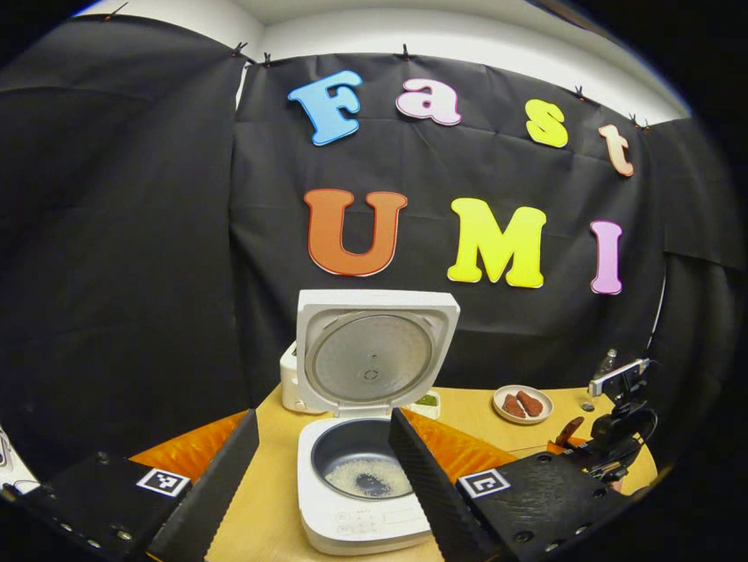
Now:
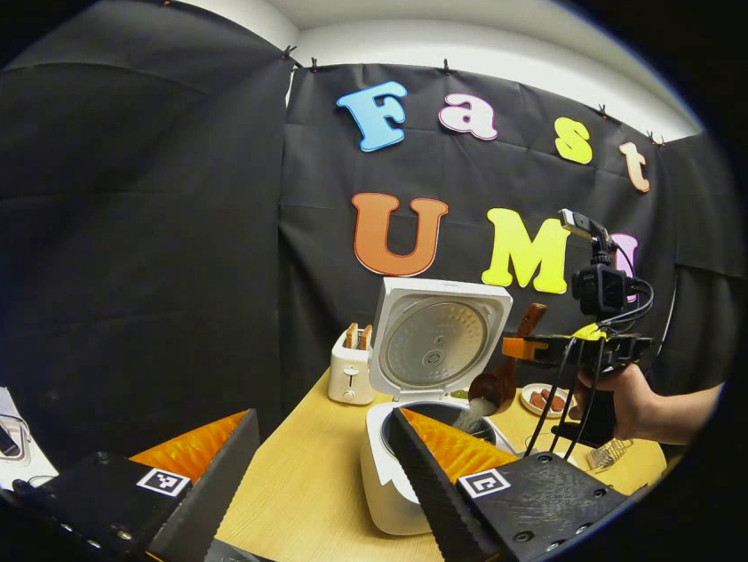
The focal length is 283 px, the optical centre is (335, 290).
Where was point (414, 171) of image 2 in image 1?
[370, 163]
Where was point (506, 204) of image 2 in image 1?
[473, 193]
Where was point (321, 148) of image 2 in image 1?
[272, 146]
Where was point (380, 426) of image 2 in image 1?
[314, 443]
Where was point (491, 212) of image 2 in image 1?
[456, 203]
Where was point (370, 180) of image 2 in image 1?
[323, 175]
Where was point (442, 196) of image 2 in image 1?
[401, 187]
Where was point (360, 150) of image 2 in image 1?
[312, 145]
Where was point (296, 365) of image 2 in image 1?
[259, 370]
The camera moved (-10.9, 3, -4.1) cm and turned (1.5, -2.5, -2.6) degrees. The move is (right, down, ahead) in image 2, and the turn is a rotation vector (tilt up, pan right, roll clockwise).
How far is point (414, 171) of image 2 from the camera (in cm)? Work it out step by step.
Match in image 1: (370, 163)
Lens distortion: too large to triangulate
Depth by eye ≈ 91.3 cm
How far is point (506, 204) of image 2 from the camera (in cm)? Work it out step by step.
Match in image 1: (473, 193)
Lens distortion: too large to triangulate
Depth by eye ≈ 84.9 cm
